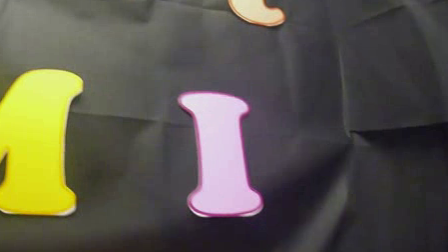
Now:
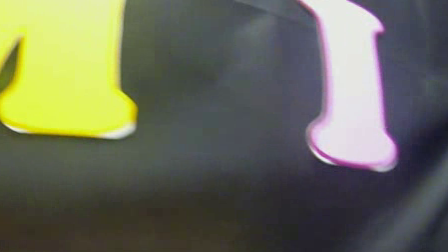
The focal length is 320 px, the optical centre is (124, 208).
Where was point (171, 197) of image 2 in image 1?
[104, 251]
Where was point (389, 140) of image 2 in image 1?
[255, 194]
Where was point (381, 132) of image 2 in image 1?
[248, 189]
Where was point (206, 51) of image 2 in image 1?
[117, 156]
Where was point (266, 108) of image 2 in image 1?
[160, 187]
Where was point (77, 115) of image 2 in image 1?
[41, 202]
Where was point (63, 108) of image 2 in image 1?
[33, 198]
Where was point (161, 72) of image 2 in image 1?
[89, 171]
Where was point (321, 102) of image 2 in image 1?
[197, 178]
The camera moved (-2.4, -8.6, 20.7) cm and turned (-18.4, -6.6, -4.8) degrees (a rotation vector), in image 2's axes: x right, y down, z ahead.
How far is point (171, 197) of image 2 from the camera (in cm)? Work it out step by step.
In image 1: (104, 251)
Lens distortion: too large to triangulate
Estimated depth: about 37.8 cm
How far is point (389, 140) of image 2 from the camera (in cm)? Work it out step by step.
In image 1: (255, 194)
Lens distortion: too large to triangulate
Estimated depth: about 35.6 cm
